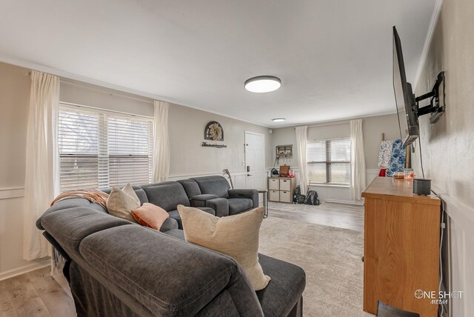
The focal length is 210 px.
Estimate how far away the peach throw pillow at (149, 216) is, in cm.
207.2
